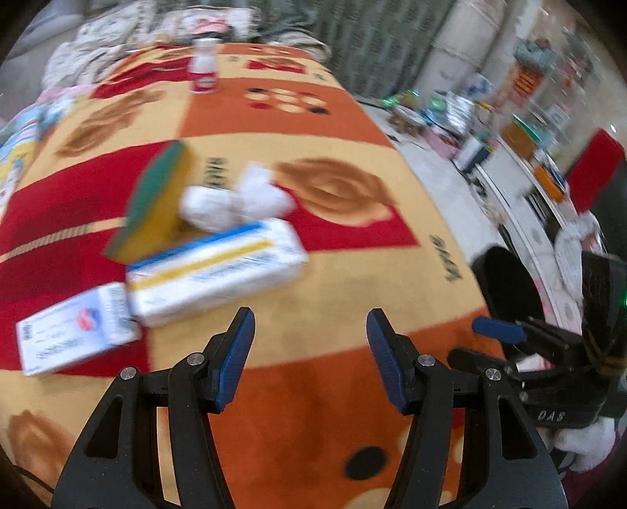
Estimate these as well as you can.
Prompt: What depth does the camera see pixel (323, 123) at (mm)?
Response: 330 millimetres

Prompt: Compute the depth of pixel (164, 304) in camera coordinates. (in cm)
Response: 12.7 centimetres

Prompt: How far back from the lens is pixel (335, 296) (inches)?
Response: 7.2 inches

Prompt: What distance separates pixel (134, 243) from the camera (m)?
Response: 0.120 metres

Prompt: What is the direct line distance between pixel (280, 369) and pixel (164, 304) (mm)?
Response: 85 millimetres

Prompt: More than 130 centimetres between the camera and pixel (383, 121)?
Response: Yep

